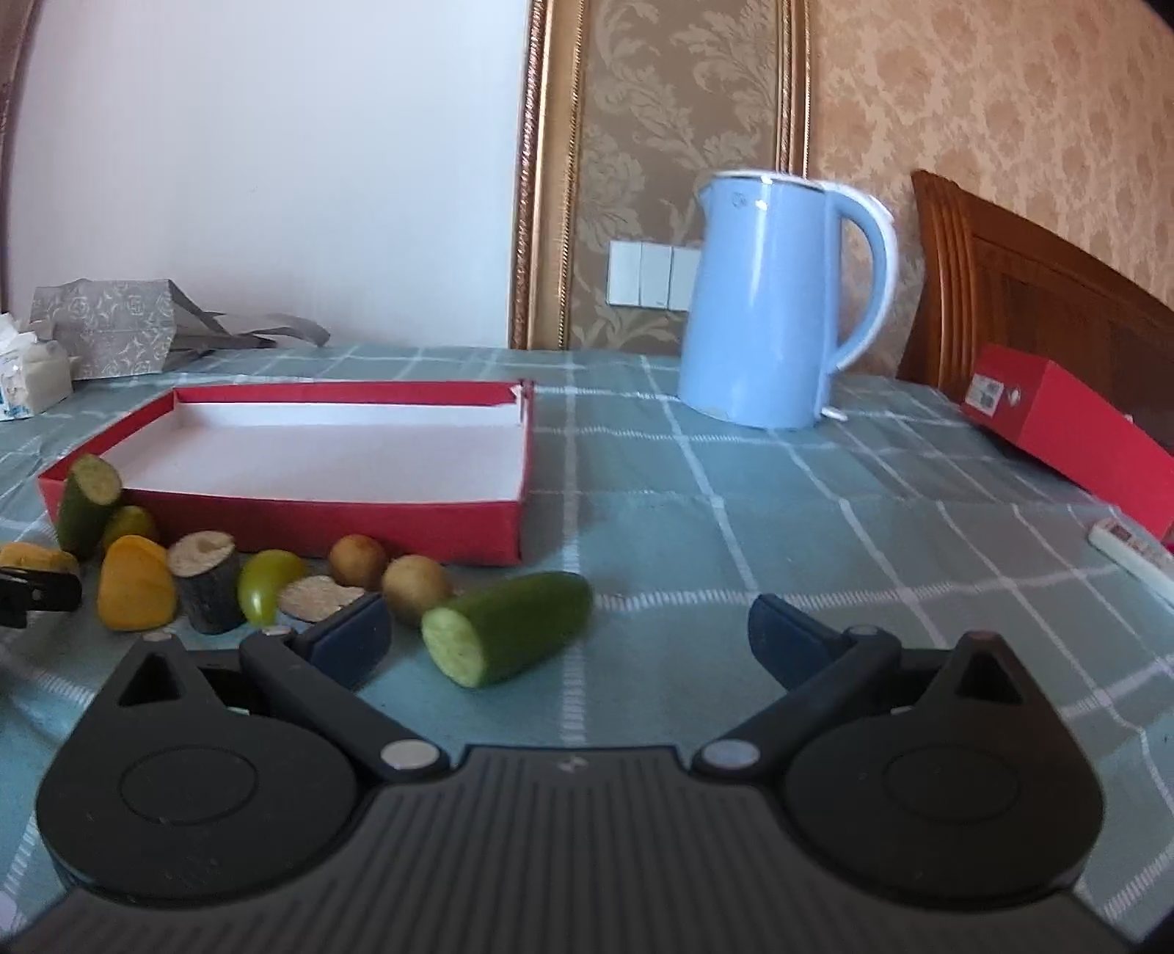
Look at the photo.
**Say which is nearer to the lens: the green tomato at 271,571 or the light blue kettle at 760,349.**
green tomato

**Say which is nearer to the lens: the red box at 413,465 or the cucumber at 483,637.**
cucumber

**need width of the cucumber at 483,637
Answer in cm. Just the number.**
3.3

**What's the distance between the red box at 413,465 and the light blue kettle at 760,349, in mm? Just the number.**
311

